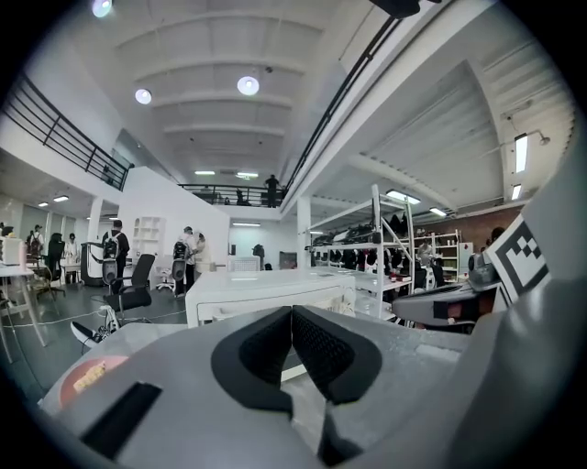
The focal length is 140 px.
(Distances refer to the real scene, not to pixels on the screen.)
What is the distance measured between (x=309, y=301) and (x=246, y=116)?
5.86m

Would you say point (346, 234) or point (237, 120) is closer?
point (346, 234)

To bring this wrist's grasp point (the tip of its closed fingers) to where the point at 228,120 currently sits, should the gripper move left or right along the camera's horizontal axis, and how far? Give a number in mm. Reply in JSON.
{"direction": "left", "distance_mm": 2283}

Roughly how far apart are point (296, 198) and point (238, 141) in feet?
13.09

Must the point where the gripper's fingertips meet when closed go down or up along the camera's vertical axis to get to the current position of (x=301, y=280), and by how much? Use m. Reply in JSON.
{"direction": "down", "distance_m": 0.061}

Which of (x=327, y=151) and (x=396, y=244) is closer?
(x=396, y=244)

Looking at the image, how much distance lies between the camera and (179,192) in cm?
300.3

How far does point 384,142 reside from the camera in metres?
1.53

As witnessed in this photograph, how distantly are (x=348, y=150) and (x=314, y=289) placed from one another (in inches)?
72.43

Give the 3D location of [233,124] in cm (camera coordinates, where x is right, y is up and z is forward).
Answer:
(-215.8, 409.4, 403.3)

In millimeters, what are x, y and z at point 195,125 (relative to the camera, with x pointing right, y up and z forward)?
(-3518, 4044, 3621)

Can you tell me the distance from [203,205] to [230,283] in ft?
12.36

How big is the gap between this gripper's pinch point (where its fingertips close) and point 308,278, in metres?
0.28

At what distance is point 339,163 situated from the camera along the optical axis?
1810 millimetres

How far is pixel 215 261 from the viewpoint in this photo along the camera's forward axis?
321.2 centimetres

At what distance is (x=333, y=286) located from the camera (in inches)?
13.44

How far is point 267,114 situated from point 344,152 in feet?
13.82

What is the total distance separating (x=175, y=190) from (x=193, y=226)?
1171 mm

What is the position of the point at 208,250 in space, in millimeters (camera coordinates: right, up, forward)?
(-2107, -376, 3172)

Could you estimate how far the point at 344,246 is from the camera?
1.62 meters

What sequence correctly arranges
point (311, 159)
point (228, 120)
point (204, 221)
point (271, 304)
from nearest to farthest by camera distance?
1. point (271, 304)
2. point (311, 159)
3. point (204, 221)
4. point (228, 120)

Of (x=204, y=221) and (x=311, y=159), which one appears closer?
(x=311, y=159)

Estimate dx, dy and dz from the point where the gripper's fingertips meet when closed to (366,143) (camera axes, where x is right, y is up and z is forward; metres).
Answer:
(0.892, 1.182, 1.278)

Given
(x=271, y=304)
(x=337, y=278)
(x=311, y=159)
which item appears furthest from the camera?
(x=311, y=159)

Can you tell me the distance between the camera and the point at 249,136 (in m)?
4.65

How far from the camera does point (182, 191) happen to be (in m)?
3.03

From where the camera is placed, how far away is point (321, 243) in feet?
7.61
